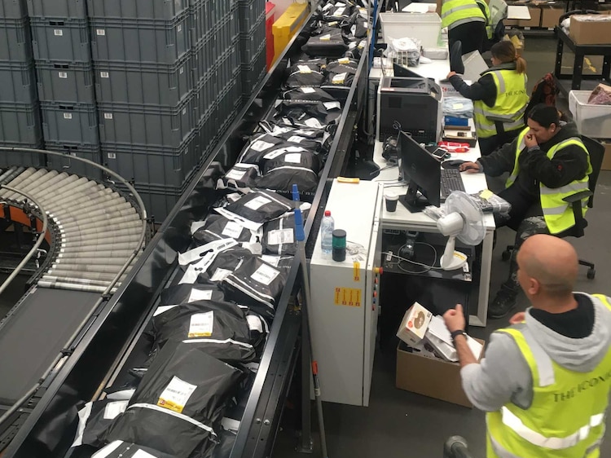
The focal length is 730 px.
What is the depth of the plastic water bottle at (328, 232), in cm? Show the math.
Edge pixels: (329, 210), (324, 254)
Actual span ≈ 23.0 cm
Apparent span = √((329 - 324)² + (254 - 210)²) = 44 px
Depth = focal length · actual span / apparent span = 730 · 23.0 / 44 = 381.6 cm
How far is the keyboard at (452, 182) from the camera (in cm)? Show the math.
Edge pixels: (442, 167), (442, 200)
Actual span ≈ 22.9 cm
Apparent span = 200 - 167 = 33 px
Depth = focal length · actual span / apparent span = 730 · 22.9 / 33 = 506.6 cm
